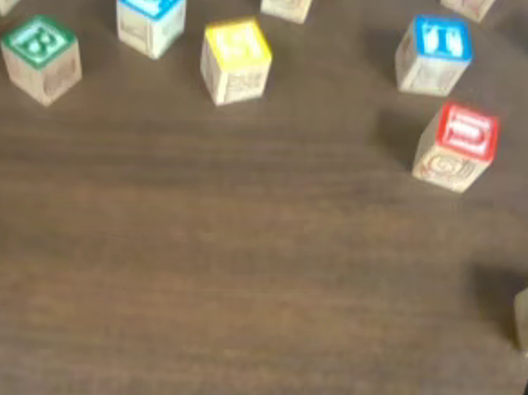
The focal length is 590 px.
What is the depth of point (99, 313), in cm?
27.8
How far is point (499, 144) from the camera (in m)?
0.343
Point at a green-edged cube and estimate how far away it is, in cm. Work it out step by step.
Pixel: (39, 46)
Edge pixels: (18, 27), (67, 89)
Span in pixels = √((67 - 18)² + (89 - 27)²) = 79 px
Physical span ≈ 4.1 cm
Depth = focal length × physical span / span in pixels = 590 × 4.1 / 79 = 30.6 cm
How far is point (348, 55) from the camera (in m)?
0.369
